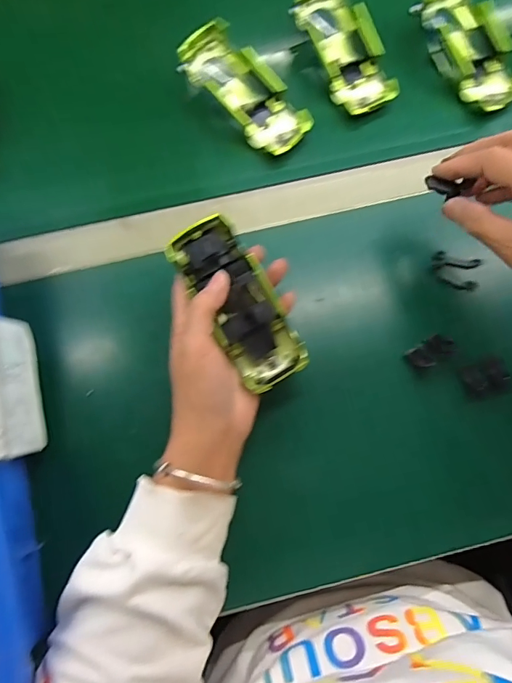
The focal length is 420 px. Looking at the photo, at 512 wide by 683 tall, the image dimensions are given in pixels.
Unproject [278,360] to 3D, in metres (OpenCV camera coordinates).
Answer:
(0.018, 0.015, 0.331)

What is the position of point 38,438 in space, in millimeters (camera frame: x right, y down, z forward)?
(-165, 73, 317)

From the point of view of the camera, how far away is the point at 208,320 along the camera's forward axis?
11.30 inches

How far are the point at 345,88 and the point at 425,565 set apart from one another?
1.542 ft

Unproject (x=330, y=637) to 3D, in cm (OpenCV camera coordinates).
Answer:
(5.2, 21.0, 29.9)

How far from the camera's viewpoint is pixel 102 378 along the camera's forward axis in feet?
1.20

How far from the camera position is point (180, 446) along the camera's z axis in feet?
0.93

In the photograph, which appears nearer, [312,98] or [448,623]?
[448,623]

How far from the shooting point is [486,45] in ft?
1.39

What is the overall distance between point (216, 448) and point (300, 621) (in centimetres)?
16.8

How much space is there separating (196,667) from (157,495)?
112 millimetres

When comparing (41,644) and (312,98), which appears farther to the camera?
(312,98)

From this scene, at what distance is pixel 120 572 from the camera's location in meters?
0.26

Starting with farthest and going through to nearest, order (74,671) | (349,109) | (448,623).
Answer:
1. (349,109)
2. (448,623)
3. (74,671)

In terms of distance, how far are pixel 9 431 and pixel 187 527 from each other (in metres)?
0.14

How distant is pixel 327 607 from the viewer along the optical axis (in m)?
0.34

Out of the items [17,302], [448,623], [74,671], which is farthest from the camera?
[17,302]

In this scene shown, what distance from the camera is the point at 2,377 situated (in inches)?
11.65

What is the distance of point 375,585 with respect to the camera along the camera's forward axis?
35.9 centimetres

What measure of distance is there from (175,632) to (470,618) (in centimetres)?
20.4

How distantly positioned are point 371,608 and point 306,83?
0.49 metres

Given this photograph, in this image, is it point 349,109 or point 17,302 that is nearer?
point 17,302

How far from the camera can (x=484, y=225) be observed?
0.28 meters
